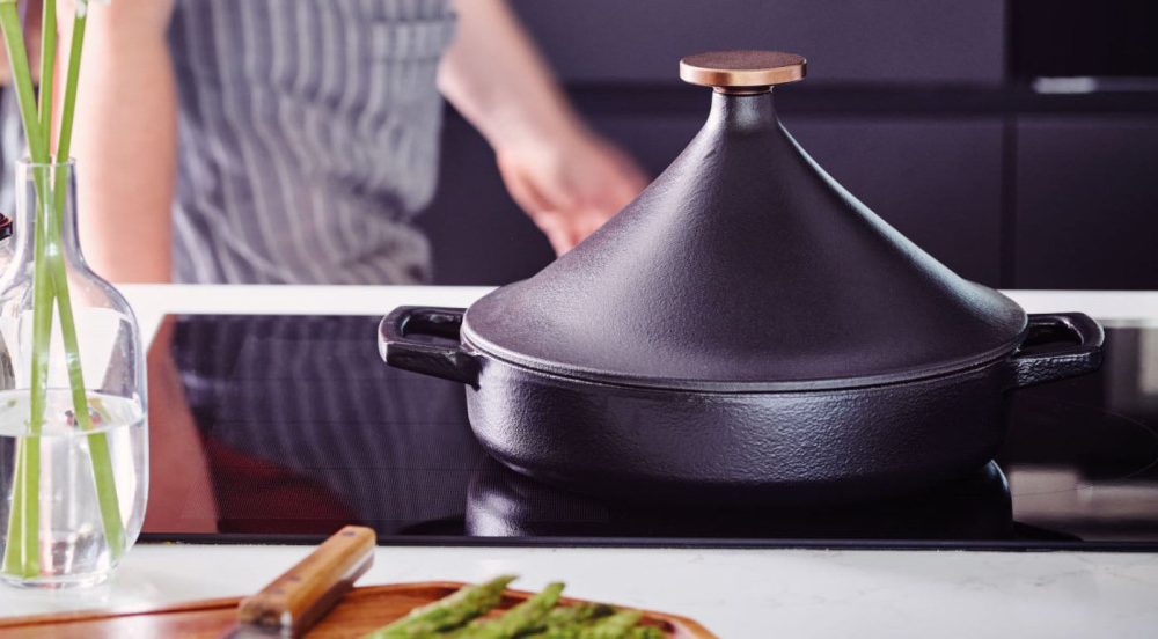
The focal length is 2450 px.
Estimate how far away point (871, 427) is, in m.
1.217
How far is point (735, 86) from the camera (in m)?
1.281
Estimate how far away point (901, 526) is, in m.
1.251
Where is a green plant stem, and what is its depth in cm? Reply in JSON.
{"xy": [67, 315], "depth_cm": 114.0}
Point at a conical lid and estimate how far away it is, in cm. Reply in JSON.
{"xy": [746, 274], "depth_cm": 124.0}
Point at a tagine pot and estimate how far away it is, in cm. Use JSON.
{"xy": [745, 335], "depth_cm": 121.6}
